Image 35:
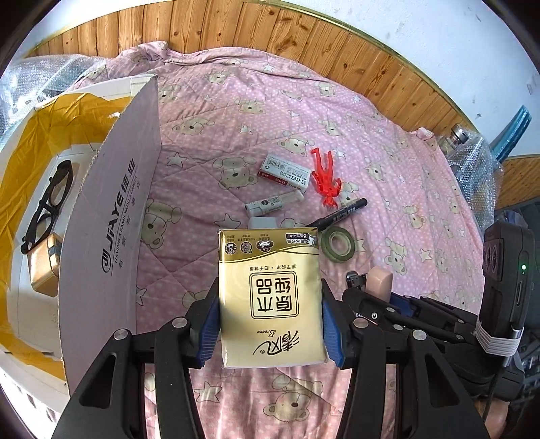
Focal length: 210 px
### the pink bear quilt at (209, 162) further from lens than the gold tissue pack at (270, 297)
Yes.

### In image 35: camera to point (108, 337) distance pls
9.9 cm.

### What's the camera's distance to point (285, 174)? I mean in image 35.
27.5 cm.

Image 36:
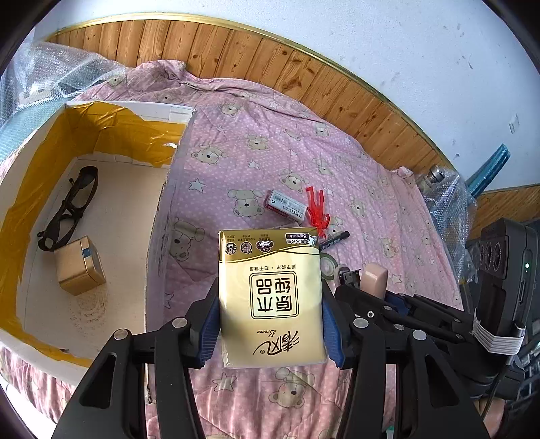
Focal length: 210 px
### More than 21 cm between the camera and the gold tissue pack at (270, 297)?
No.

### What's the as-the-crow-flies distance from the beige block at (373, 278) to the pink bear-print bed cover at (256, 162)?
32.8 cm.

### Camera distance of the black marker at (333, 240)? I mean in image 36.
35.7 cm.

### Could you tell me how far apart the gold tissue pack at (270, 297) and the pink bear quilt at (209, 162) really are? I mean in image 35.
23.0 cm.

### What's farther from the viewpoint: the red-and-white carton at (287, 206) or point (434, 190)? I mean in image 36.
Point (434, 190).

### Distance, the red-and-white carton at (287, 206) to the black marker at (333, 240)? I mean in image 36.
10.1 cm.

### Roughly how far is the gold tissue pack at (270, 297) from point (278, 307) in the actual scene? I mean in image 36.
0.6 cm.

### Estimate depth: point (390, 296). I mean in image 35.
15.7 cm.

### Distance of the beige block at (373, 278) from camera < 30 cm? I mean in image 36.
Yes.

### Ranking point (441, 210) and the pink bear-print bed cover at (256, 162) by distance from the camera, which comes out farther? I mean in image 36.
Point (441, 210).

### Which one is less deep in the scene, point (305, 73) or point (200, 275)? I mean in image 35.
Point (200, 275).

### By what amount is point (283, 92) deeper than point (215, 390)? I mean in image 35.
24.4 cm.

